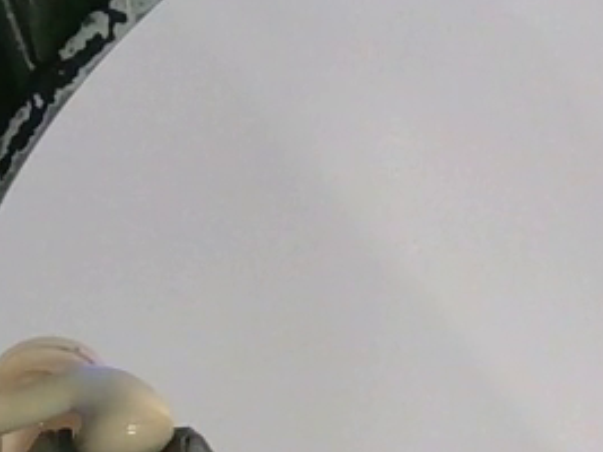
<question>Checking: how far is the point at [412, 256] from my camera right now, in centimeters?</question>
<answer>61.7 cm</answer>
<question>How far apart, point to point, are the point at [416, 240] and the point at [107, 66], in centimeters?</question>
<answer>22.8 cm</answer>
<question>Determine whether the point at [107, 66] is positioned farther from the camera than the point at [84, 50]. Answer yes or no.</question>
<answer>yes</answer>
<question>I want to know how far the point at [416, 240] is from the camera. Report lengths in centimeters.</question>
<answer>61.9 cm</answer>
